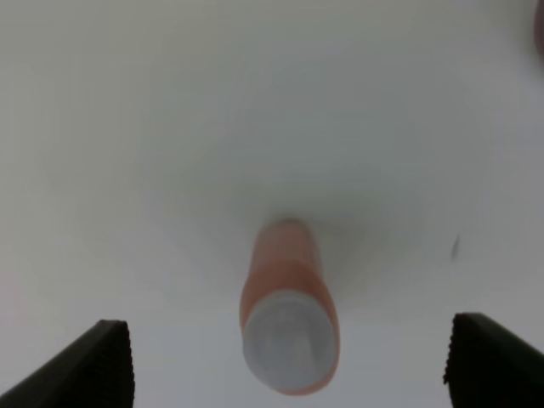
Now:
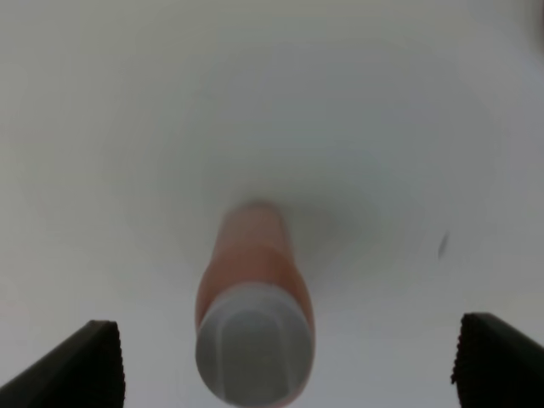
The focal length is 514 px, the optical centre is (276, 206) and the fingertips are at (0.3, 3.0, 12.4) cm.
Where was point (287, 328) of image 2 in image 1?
[314, 327]
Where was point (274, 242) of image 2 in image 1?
[301, 255]
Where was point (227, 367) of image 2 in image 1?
[268, 359]
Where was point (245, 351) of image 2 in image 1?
[281, 346]
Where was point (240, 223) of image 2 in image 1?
[272, 237]
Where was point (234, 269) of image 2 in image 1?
[269, 280]
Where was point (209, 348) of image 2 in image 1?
[253, 344]
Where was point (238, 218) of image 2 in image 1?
[271, 232]
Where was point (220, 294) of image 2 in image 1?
[259, 301]
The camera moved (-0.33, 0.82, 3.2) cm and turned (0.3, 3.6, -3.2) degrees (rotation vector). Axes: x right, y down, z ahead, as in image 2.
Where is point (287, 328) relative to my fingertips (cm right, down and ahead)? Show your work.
Same point in image 1: (314, 327)
Lens distortion: small, but the point shifts too little to triangulate reliably
Depth ≈ 12.4 cm
Right of the camera = (x - centre x) · depth / focal length = (287 - 276) · 12.4 / 514 = 0.3 cm
Down from the camera = (y - centre y) · depth / focal length = (328 - 206) · 12.4 / 514 = 2.9 cm
From the fingertips = (right, down, depth) - fingertips = (0.3, 2.9, 12.4) - (0.3, 3.0, 12.4) = (0.0, -0.1, 0.0) cm
Would the fingertips close on that exact spot? yes
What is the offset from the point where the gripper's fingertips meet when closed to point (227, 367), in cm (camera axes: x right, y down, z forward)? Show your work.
Same point in image 1: (268, 359)
Lens distortion: small
Without the rotation = (268, 359) rotated by (-0.3, -3.6, 3.2) degrees = (227, 361)
Disparity in y = 361 - 367 = -6 px, too small to triangulate
Depth ≈ 12.4 cm
Right of the camera = (x - centre x) · depth / focal length = (227 - 276) · 12.4 / 514 = -1.2 cm
Down from the camera = (y - centre y) · depth / focal length = (367 - 206) · 12.4 / 514 = 3.9 cm
From the fingertips = (right, down, depth) - fingertips = (-1.2, 3.9, 12.4) - (0.3, 3.0, 12.4) = (-1.5, 0.9, 0.0) cm
Would the fingertips close on that exact spot? yes
